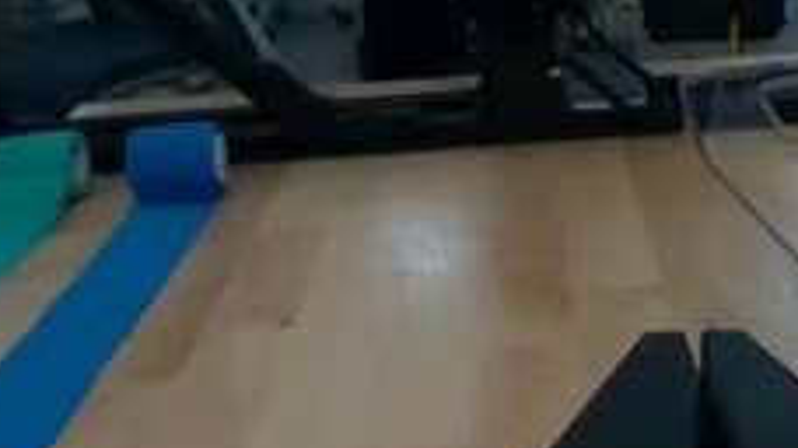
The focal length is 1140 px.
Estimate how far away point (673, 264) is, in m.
0.54
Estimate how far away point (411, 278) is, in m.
0.54
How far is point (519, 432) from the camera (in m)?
0.41
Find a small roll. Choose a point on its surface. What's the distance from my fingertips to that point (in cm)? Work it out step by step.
Where the fingertips would meet: pixel (677, 376), depth ~ 10.9 cm
Small roll: pixel (176, 155), depth ~ 65.5 cm
Forward = object depth - fingertip depth = 65.5 - 10.9 = 54.6 cm
Right of the fingertips ~ -23.7 cm
Down from the fingertips ~ -3.5 cm
Distance = sqrt(forward**2 + right**2 + down**2) = sqrt(54.6**2 + (-23.7)**2 + (-3.5)**2) = 59.6 cm
